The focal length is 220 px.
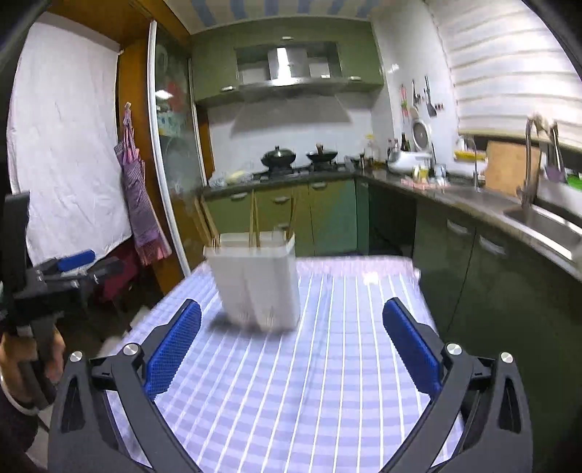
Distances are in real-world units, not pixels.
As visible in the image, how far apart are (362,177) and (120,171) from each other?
1.703 m

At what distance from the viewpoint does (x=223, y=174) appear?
1.955 meters

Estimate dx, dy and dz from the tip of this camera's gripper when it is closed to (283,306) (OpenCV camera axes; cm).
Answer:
(-1.0, 6.9, 21.6)

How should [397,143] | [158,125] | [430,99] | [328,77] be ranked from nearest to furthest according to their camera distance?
[158,125], [430,99], [328,77], [397,143]

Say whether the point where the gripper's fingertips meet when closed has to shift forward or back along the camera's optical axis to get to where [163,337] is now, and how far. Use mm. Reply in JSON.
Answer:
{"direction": "back", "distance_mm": 48}

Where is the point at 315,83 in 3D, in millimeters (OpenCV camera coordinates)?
(230, -1336, 1572)

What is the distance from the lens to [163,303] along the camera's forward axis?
0.481 m

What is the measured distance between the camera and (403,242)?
3.711 ft

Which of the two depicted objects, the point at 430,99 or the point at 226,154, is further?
the point at 226,154

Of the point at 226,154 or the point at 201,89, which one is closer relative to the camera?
the point at 201,89

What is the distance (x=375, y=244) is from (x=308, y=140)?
49.88 inches

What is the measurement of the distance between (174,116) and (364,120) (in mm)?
1862

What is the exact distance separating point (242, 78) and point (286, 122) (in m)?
0.698

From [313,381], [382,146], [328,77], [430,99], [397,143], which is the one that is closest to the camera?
[313,381]

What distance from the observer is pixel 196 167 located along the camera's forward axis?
5.729 feet

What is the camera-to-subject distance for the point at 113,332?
129.0 cm

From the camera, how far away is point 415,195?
913mm

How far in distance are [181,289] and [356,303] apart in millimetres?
438

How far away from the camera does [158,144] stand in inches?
41.65

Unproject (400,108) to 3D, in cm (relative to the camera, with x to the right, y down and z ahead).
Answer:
(102.4, -121.1, 161.9)

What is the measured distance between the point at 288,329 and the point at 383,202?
3.895 ft

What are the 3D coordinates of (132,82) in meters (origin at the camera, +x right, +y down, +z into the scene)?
(-1.012, -1.025, 0.904)

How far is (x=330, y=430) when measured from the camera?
191 millimetres

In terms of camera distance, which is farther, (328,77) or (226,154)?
(226,154)

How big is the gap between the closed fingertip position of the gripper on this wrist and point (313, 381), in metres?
0.215

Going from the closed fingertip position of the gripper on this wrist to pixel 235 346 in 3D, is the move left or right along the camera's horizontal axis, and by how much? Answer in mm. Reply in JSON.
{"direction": "left", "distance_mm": 92}

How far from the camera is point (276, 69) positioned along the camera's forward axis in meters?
1.609
